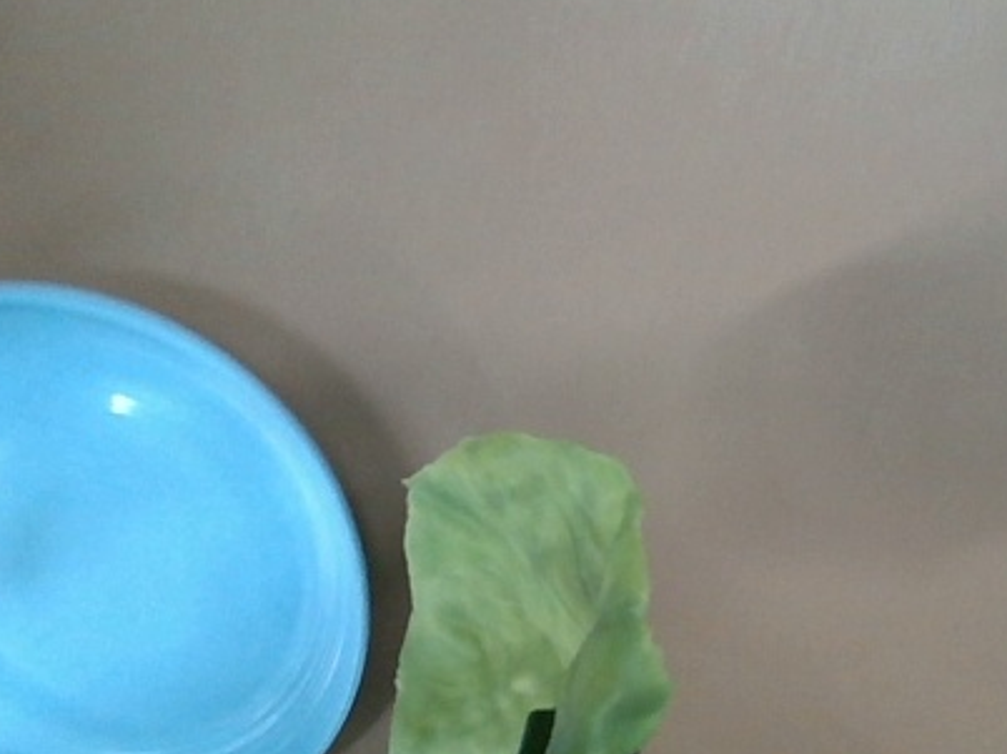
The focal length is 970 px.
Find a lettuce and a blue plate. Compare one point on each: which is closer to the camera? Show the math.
Lettuce: pixel (527, 557), depth: about 14.8 cm
Blue plate: pixel (103, 582), depth: about 32.3 cm
Compare the depths: 14.8 < 32.3
Closer to the camera: lettuce
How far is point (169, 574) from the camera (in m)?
0.320
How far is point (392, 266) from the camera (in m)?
0.303
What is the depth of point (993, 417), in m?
0.318
